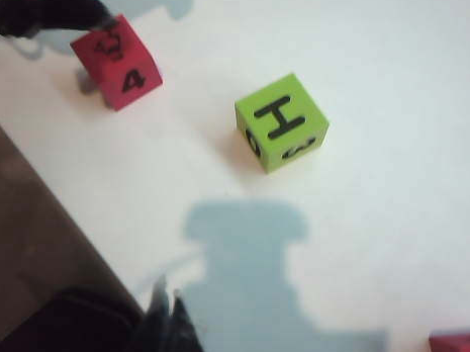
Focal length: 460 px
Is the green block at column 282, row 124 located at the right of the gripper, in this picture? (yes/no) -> Yes
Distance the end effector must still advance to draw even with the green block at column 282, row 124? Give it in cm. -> 22.5
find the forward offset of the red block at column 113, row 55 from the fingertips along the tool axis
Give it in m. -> 0.280
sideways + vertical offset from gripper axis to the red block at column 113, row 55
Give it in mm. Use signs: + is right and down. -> -76, 60
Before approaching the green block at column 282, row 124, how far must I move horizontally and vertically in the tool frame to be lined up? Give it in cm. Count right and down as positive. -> 5.5, 9.0
